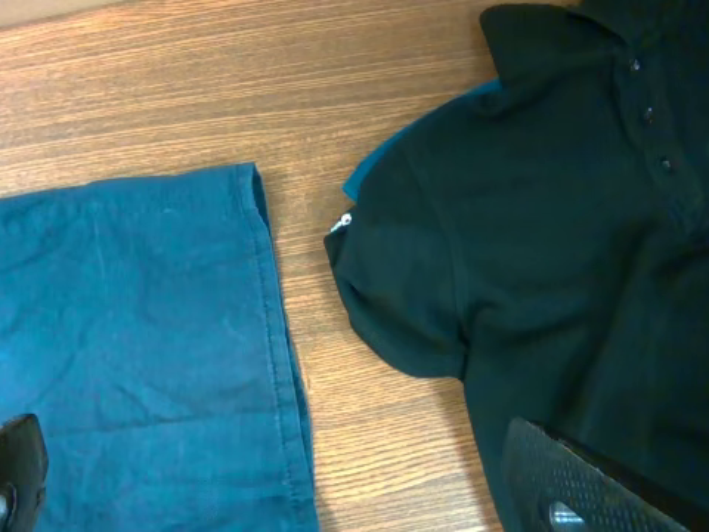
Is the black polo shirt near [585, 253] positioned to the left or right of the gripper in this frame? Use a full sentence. To bring the tool in line with the black polo shirt near [585, 253], nudge it right.
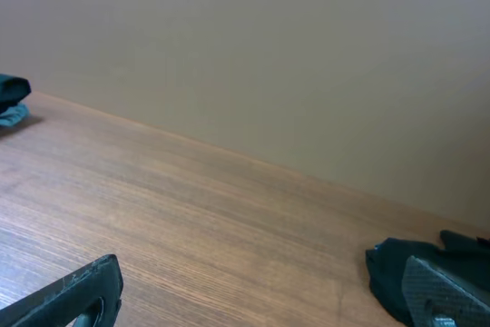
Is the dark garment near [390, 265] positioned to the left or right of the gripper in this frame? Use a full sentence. To bring the tool in line with the dark garment near [390, 265], nudge it right.
